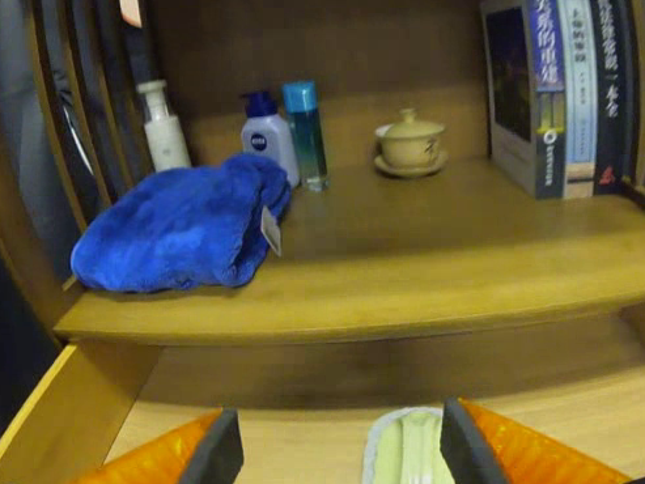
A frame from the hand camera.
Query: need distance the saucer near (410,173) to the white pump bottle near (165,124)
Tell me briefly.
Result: About 31.1 cm, straight-line.
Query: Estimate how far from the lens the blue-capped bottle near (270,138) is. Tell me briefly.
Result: Looks like 50.7 cm.
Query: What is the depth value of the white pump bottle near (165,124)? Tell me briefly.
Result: Maybe 49.1 cm.
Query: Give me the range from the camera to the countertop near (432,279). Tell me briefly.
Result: It's about 30.8 cm away.
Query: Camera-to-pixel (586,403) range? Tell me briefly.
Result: Close to 29.4 cm.
